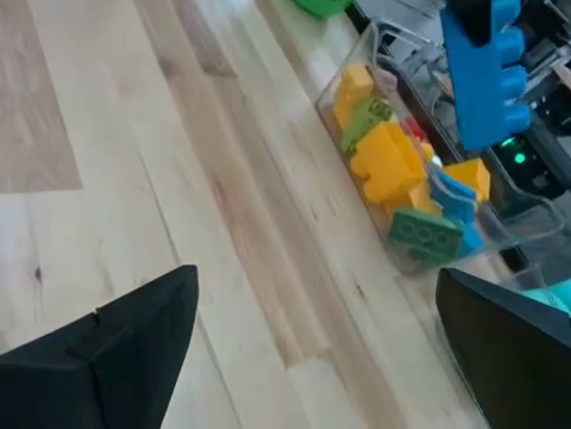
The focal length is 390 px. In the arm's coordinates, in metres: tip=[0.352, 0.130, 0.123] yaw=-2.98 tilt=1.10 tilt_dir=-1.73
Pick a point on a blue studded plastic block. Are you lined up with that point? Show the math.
Blue studded plastic block: at (493, 118)
Where the gripper would land if lowered straight down: (165, 388)
Offset right in the image ≈ 0.214 m
Offset up in the image ≈ 0.225 m
Image right, in the arm's axes = (cos(yaw), sin(yaw)) = (cos(-2.98), sin(-2.98)) = (-0.987, -0.161)
Image up, in the arm's axes = (-sin(yaw), cos(yaw)) = (0.161, -0.987)
Move = offset right × image right + offset up × image up = 0.214 × (-0.987, -0.161) + 0.225 × (0.161, -0.987) = (-0.175, -0.257) m
Target = tip + move = (0.352, 0.130) + (-0.175, -0.257) = (0.177, -0.127) m
Distance to move = √((-0.175)² + (-0.257)²) = 0.311 m
Lined up (within 0.02 m)? 0.311 ≥ 0.02, so no
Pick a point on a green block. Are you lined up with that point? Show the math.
Green block: at (421, 231)
Where the gripper would land if lowered straight down: (165, 388)
Offset right in the image ≈ 0.203 m
Offset up in the image ≈ 0.154 m
Image right, in the arm's axes = (cos(yaw), sin(yaw)) = (cos(-2.98), sin(-2.98)) = (-0.987, -0.161)
Image up, in the arm's axes = (-sin(yaw), cos(yaw)) = (0.161, -0.987)
Move = offset right × image right + offset up × image up = 0.203 × (-0.987, -0.161) + 0.154 × (0.161, -0.987) = (-0.176, -0.185) m
Target = tip + move = (0.352, 0.130) + (-0.176, -0.185) = (0.176, -0.055) m
Distance to move = √((-0.176)² + (-0.185)²) = 0.255 m
Lined up (within 0.02 m)? 0.255 ≥ 0.02, so no
